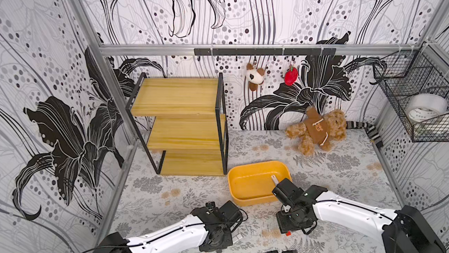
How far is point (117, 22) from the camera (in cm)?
87.3
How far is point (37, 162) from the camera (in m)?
0.691
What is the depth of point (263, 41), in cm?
94.1
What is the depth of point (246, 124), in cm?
125.4
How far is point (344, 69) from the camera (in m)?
1.039
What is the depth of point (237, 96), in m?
1.132
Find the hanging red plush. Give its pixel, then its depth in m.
(291, 76), 0.963 m
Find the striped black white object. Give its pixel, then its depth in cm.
(371, 130), 123.1 cm
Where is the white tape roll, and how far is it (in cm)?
(426, 106), 74.1 cm
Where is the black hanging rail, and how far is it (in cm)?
(324, 52), 92.7 cm
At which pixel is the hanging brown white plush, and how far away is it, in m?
(255, 77), 0.962 m
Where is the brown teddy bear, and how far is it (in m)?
(319, 130), 1.133 m
